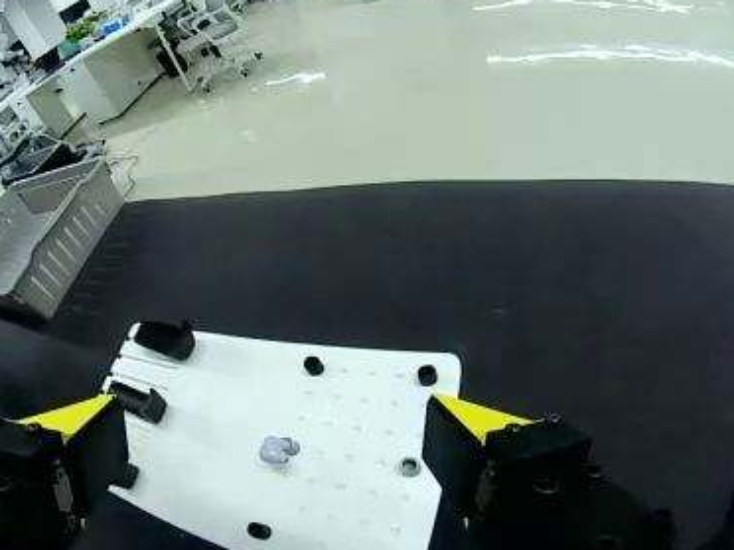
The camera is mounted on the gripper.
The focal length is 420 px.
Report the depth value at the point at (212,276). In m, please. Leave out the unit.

0.382

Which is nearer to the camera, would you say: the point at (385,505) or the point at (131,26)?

point at (385,505)

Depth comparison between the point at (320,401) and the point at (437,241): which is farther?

point at (437,241)

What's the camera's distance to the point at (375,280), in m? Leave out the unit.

0.334

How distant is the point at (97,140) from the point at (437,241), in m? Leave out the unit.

3.610

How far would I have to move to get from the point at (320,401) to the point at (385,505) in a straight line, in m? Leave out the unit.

0.086

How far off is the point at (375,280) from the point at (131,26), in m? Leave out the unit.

3.498

